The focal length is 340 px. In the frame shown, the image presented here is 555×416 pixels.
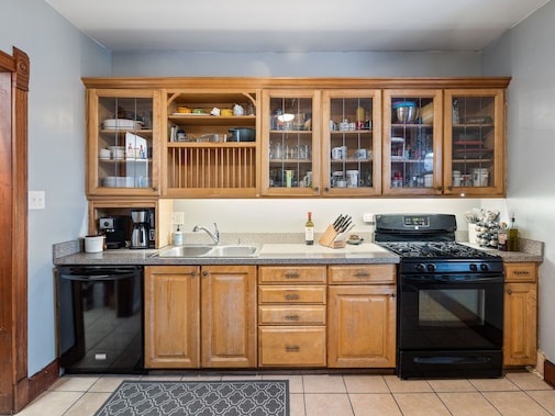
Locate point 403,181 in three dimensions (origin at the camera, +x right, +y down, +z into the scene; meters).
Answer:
(1.05, -0.22, 2.74)

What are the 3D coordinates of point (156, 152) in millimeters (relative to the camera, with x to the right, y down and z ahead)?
(-970, -455, 2799)

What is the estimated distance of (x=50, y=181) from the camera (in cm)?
243

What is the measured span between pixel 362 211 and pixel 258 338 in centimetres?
142

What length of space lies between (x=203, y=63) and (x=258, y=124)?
2.85ft

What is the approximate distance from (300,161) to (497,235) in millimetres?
1696

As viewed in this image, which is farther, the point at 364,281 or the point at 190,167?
the point at 190,167

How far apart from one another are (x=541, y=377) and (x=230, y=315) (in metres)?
2.25

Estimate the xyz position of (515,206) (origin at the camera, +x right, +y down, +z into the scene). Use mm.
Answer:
(1903, -9, 2576)

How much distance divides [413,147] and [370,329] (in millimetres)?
1493

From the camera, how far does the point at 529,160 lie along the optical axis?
2400mm

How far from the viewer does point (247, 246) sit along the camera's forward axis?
3.08 meters

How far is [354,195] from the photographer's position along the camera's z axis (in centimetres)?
275

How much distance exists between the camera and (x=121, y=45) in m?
3.04

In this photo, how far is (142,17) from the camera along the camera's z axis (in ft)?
8.36

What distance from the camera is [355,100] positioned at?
2738mm

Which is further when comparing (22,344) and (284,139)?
(284,139)

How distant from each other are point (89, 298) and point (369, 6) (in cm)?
284

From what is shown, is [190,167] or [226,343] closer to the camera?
[226,343]

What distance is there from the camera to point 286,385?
2.34 meters

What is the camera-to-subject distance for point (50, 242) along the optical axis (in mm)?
2466
